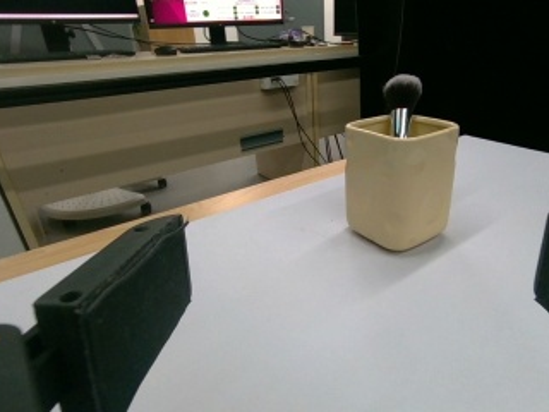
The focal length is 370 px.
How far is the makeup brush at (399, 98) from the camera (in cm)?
34.9
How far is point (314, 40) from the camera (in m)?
1.803
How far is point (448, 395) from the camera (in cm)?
20.9
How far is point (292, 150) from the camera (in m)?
1.919
